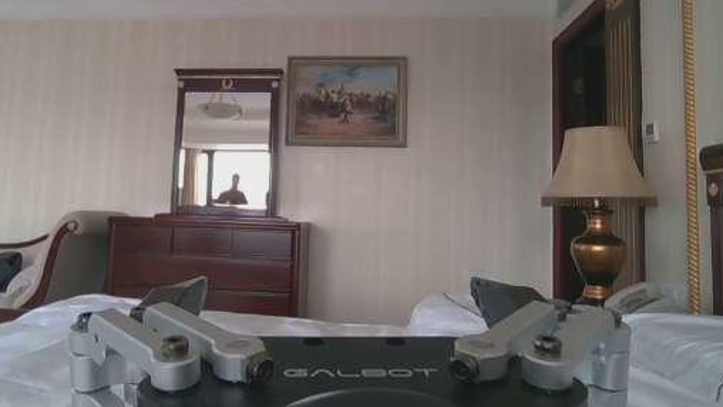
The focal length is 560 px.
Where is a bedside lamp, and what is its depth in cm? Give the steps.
Position in the image: (597, 171)
Opposite edges: (570, 129), (623, 261)
Apparent size = √((623 − 570)² + (261 − 129)²) = 142 px
Real size ≈ 56.6 cm
Depth = focal length × real size ÷ apparent size = 560 × 56.6 ÷ 142 = 223.2 cm
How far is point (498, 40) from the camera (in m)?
3.687
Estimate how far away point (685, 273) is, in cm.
202.6
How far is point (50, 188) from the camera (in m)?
3.897
